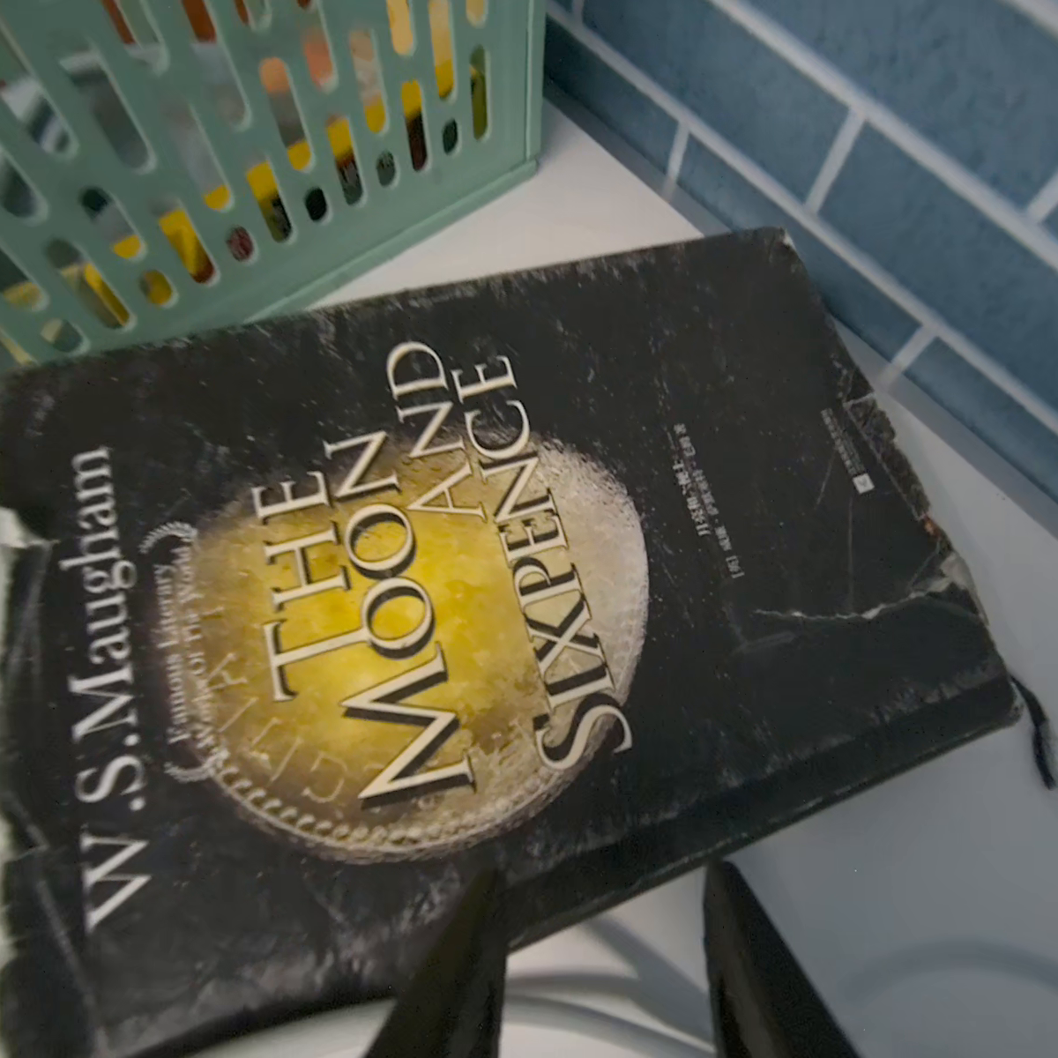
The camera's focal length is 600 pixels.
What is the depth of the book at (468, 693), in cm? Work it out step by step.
True size ≈ 15.5 cm
Opposite edges: (354, 301), (539, 936)
Apparent size = sqrt((539 - 354)^2 + (936 - 301)^2) = 661 px
Distance = focal length * true size / apparent size = 600 * 15.5 / 661 = 14.1 cm
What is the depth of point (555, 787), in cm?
13.2
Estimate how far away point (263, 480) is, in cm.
14.5
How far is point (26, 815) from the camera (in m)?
0.115
